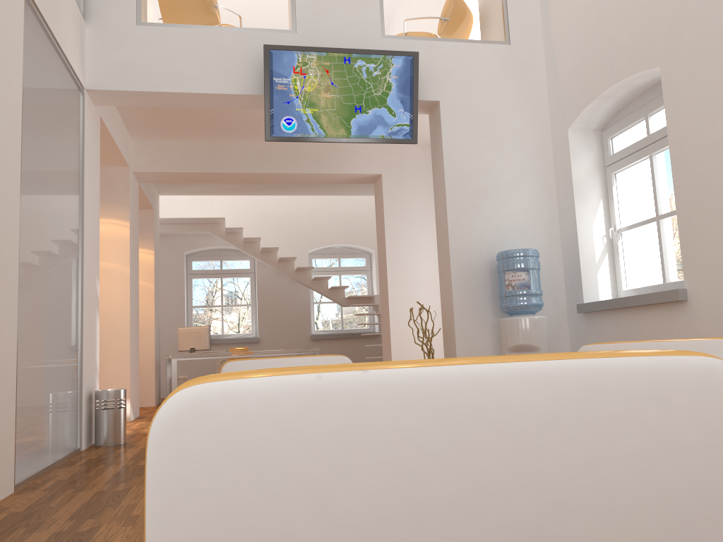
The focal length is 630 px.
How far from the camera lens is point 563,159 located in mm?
5896

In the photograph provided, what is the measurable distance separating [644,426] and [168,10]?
5707mm

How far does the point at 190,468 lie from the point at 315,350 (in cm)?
907

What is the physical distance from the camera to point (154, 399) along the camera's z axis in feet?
30.5

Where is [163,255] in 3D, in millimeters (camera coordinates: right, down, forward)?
(-3630, -278, 11475)

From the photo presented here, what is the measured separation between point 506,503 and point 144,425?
644 centimetres

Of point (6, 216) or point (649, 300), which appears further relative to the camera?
point (649, 300)

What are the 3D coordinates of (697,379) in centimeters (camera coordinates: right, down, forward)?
(51, 16, 95)

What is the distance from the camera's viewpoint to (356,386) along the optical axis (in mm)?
880

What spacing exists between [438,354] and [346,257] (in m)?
4.73

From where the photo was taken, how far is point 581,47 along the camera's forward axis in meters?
5.55

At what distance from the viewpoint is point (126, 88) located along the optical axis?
17.7ft

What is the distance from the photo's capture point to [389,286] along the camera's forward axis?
8131 mm

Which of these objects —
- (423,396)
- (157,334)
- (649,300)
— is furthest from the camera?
(157,334)

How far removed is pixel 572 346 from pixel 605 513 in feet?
17.0

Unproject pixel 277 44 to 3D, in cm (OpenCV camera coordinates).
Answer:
(-77, -207, 570)

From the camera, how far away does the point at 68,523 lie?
8.89 ft

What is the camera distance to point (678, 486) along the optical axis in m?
0.92

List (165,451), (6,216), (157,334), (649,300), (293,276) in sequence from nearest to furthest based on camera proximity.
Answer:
1. (165,451)
2. (6,216)
3. (649,300)
4. (157,334)
5. (293,276)

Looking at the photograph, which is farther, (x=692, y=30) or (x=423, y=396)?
(x=692, y=30)

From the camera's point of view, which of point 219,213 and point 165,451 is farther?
point 219,213

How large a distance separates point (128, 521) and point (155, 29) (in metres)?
4.33

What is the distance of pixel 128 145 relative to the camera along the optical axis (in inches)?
295
